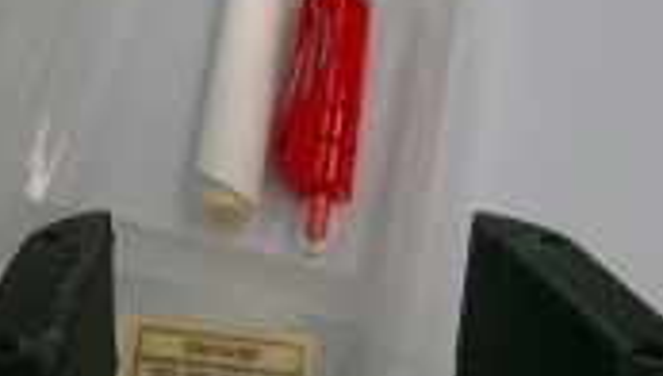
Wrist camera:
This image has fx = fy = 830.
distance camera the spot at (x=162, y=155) Roughly 0.166 m
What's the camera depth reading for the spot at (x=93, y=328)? Roughly 0.084 m
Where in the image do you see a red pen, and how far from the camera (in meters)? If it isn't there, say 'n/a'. (x=331, y=67), 0.168 m
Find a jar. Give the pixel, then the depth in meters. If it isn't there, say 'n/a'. n/a
